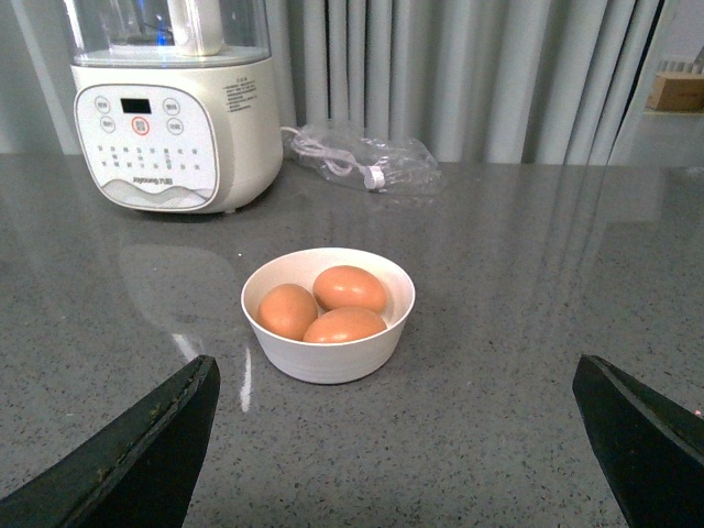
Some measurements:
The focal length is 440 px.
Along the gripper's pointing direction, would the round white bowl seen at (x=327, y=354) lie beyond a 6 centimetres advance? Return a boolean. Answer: true
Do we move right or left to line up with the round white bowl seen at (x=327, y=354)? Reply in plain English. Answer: To bring the tool in line with the round white bowl seen at (x=327, y=354), nudge it left.
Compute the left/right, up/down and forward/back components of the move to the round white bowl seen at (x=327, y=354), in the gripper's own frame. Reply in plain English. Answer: In the gripper's frame, the offset from the fingertips to the round white bowl seen at (x=327, y=354) is 2.4 centimetres to the left, 10.6 centimetres down and 12.5 centimetres forward.
